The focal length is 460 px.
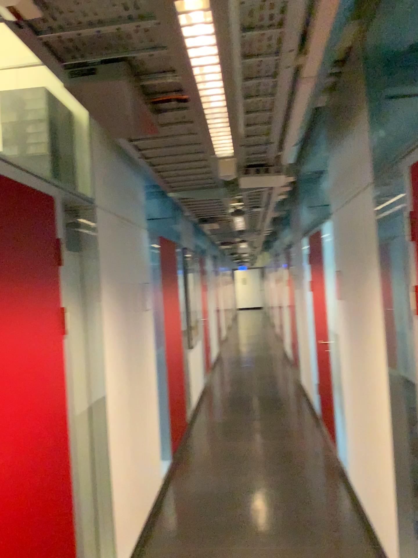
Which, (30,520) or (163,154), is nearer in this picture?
(30,520)

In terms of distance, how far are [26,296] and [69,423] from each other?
3.09ft

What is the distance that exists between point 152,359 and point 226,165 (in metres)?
2.13

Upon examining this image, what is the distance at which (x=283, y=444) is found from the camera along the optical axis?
4.53 metres

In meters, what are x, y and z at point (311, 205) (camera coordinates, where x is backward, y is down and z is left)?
(-3.77, -0.55, -0.84)

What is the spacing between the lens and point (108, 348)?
2736 mm

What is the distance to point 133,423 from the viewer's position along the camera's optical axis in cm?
317

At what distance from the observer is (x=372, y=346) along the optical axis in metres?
2.54

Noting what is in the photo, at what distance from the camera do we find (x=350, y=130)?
8.47ft

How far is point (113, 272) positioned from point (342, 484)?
2.42 meters

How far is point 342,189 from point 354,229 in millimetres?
288

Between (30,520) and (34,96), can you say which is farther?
(34,96)

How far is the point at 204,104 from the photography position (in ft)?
4.84

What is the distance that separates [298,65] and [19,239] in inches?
45.5

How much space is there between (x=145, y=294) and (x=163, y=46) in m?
2.81

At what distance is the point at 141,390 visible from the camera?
3.55 metres

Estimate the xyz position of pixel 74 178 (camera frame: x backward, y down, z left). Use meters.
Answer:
(-2.52, -0.51, 0.73)

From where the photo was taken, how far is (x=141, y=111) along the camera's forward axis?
1.59m

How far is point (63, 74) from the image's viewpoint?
50.1 inches

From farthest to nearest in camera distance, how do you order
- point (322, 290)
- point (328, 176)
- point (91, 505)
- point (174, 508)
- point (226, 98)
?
point (322, 290), point (174, 508), point (328, 176), point (91, 505), point (226, 98)

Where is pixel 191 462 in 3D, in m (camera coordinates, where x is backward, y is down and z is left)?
(-4.27, 1.74, 0.15)

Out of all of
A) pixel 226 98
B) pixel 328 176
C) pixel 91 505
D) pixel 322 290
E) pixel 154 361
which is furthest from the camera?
pixel 154 361

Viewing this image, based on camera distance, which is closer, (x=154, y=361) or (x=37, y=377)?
(x=37, y=377)
